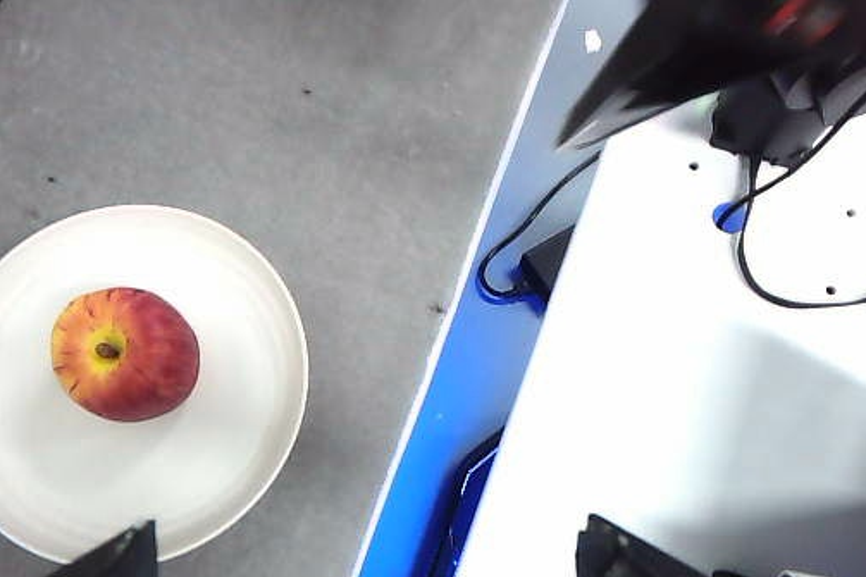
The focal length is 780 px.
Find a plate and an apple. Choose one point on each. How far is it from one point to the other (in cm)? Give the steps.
Plate: pixel (59, 477), depth ≈ 42.7 cm
Apple: pixel (124, 350), depth ≈ 38.3 cm
Gap in the image plane ≈ 8.4 cm
Depth gap = 42.7 - 38.3 = 4.4 cm
Total distance = sqrt(gap in the image plane^2 + depth gap^2) = sqrt(8.4^2 + 4.4^2) = 9.5 cm
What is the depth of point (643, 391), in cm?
42.8
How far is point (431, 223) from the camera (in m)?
0.463
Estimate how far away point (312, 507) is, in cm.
42.5
